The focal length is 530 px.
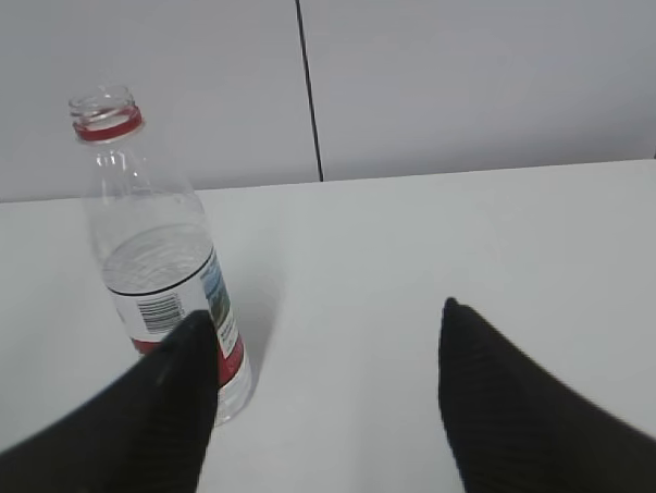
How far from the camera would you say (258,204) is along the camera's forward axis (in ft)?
1.919

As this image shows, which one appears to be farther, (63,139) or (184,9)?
(63,139)

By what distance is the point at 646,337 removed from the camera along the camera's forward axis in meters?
0.368

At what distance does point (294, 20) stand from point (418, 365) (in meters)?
0.355

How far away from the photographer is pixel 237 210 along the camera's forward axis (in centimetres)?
58.1

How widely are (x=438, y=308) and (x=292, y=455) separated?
0.159 m

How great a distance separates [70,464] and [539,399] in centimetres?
6.5

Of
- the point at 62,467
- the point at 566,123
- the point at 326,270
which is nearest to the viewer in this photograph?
the point at 62,467

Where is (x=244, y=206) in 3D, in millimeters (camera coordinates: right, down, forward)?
(-92, -44, 585)

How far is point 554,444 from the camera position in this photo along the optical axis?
0.242 ft

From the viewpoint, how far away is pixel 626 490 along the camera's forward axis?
0.062 m

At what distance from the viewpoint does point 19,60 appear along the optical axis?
573mm

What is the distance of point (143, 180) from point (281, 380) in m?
0.179

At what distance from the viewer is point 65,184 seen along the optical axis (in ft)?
2.182

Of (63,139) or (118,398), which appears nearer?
(118,398)

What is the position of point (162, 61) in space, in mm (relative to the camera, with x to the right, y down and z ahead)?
(-175, -196, 562)

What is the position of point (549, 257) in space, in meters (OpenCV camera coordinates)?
(0.186, 0.009, 0.449)

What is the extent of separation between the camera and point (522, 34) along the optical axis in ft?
1.713

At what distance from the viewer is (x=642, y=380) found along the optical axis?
1.123 feet

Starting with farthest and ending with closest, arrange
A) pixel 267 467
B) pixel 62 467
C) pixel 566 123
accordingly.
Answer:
pixel 566 123 → pixel 267 467 → pixel 62 467

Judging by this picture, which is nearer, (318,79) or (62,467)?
(62,467)

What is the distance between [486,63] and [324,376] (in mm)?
361

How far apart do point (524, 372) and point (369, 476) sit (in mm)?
258
